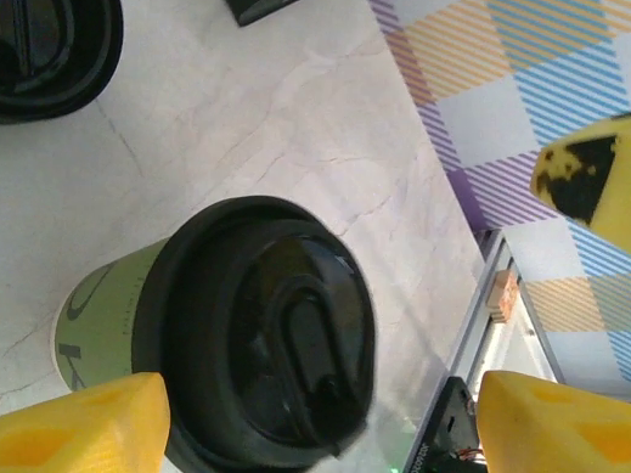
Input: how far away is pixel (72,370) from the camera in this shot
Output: 18.1 cm
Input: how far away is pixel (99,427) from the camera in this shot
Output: 7.0 cm
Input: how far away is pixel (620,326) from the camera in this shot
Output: 58.5 cm
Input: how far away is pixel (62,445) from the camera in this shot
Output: 6.7 cm
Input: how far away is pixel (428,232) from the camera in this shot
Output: 45.2 cm
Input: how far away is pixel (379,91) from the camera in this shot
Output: 42.2 cm
